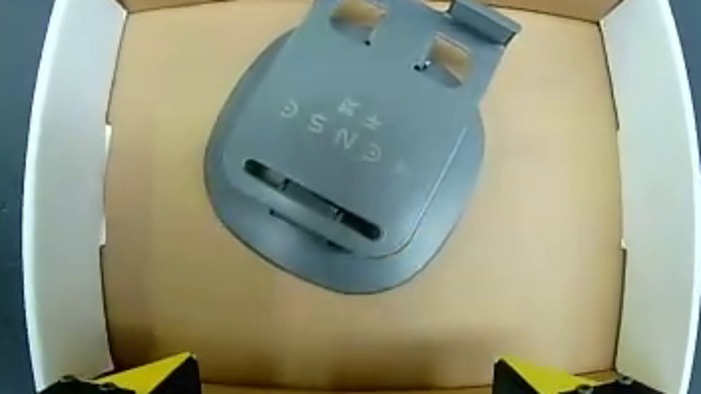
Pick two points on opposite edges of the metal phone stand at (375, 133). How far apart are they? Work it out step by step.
Real span ≈ 7.9 cm
Edges: (248, 70), (474, 183)
Apparent span = √((474 - 248)² + (183 - 70)²) = 253 px
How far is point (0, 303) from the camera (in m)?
0.13
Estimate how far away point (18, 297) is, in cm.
13.0
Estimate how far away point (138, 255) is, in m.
0.13
